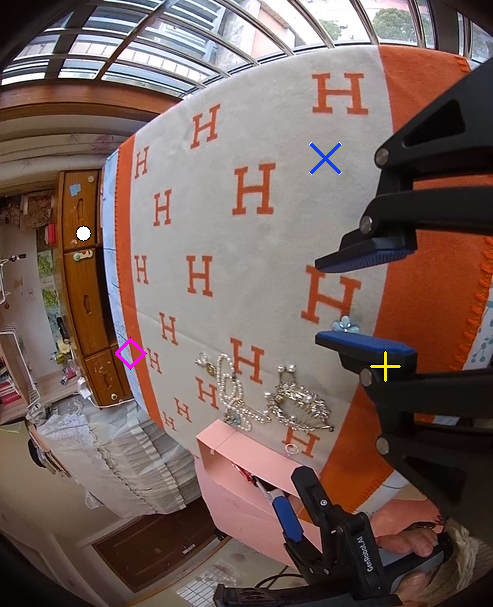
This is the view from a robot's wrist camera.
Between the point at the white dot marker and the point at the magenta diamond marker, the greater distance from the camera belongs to the point at the white dot marker.
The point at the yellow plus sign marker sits seven centimetres from the camera.
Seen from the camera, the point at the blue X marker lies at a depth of fifteen centimetres.
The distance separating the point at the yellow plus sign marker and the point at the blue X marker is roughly fifteen centimetres.
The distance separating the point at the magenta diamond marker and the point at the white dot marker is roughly sixty-four centimetres.
